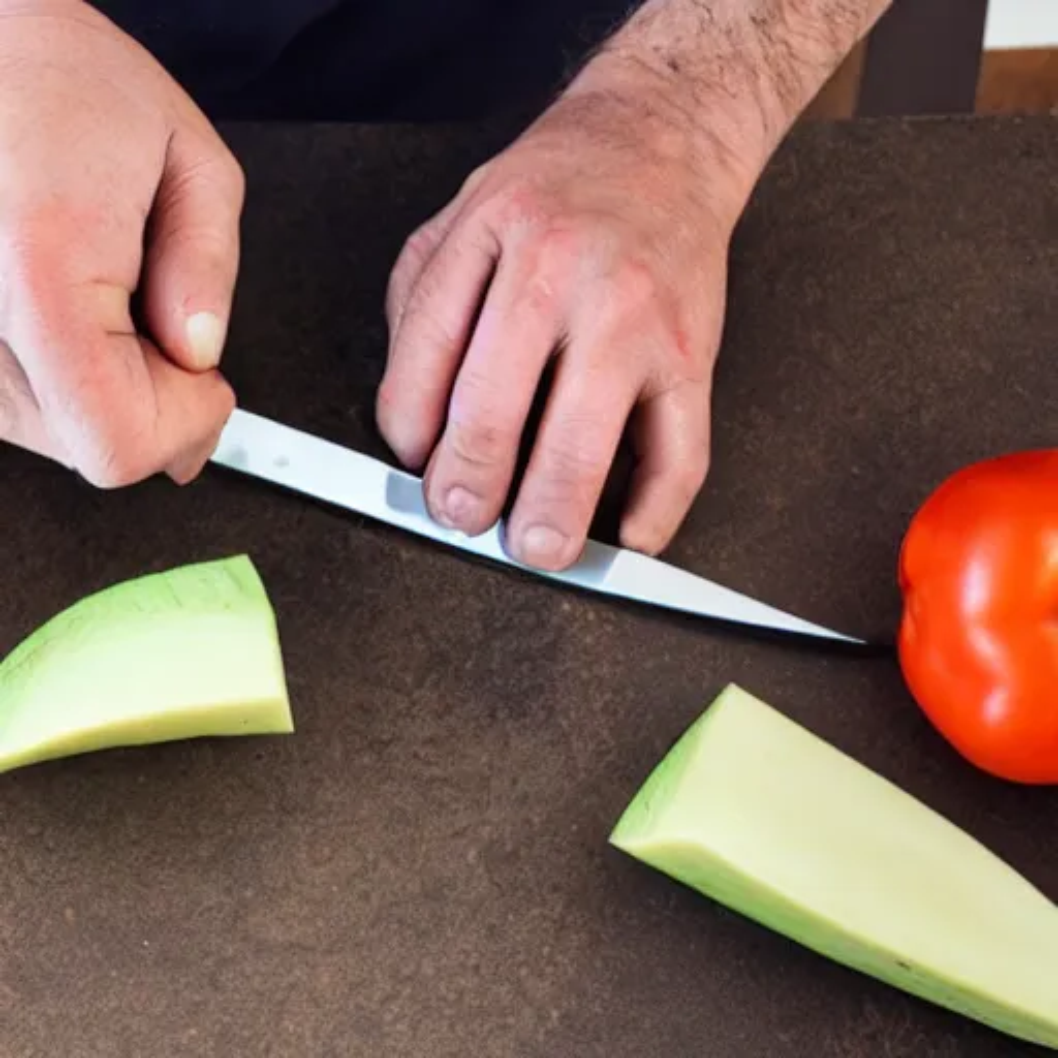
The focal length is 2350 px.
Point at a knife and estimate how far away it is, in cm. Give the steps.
Pixel: (410, 515)
Edges: (224, 441), (856, 639)
Size in the image = √((856 - 224)² + (639 - 441)²) = 662 px
Physical size ≈ 21.0 cm
Distance = focal length × physical size / size in the image = 2350 × 21.0 / 662 = 74.5 cm
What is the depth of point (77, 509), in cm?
75.1
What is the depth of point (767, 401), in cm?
76.9
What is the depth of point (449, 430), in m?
0.722
